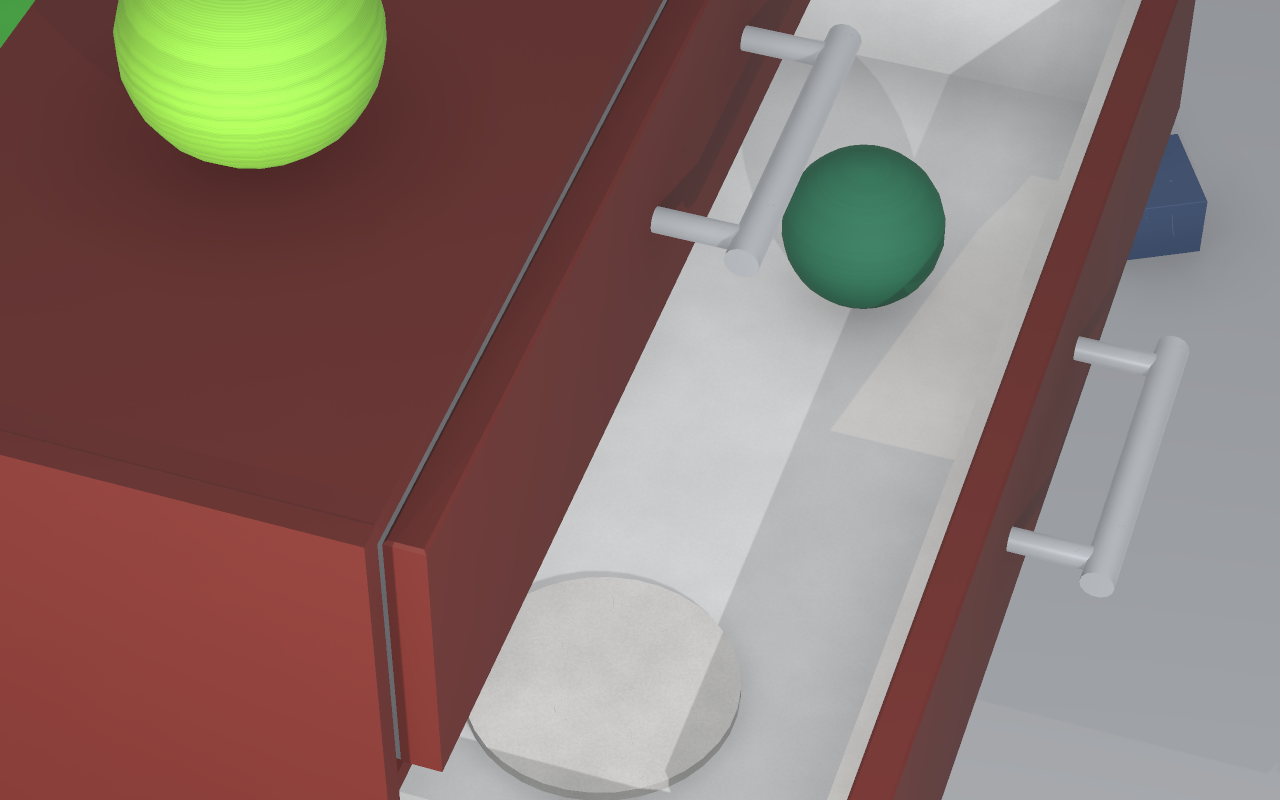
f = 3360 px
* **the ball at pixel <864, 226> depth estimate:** 44.8 inches
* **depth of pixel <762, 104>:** 49.4 inches
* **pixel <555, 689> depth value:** 41.5 inches
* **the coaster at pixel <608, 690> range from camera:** 41.4 inches
